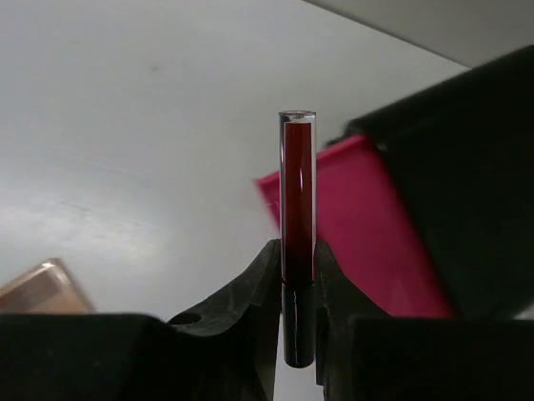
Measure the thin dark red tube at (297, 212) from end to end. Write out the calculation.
Real size ≈ 9.5 cm
Endpoints: (297, 111), (297, 368)
Size in the image = 368 - 111 = 257 px
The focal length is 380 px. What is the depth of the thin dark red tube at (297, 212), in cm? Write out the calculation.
Distance from the camera = focal length * real size / size in the image = 380 * 9.5 / 257 = 14.0 cm
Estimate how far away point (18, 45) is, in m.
0.379
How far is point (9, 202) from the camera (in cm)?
36.0
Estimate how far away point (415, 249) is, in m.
0.291
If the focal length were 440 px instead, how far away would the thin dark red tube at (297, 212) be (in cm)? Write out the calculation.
Distance from the camera = focal length * real size / size in the image = 440 * 9.5 / 257 = 16.3 cm
